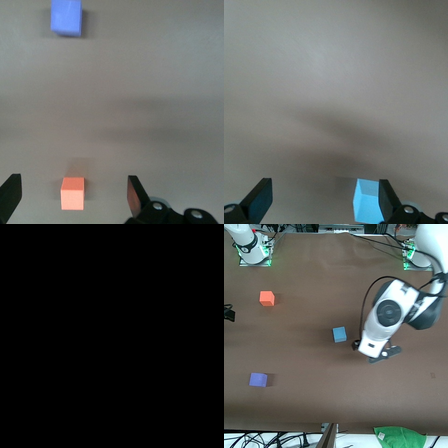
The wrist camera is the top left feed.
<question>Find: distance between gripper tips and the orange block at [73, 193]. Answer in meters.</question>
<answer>0.355 meters</answer>
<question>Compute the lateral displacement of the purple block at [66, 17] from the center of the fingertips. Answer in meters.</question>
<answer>0.031 meters to the left</answer>
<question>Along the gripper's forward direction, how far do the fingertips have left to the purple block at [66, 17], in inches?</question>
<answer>9.0 inches</answer>
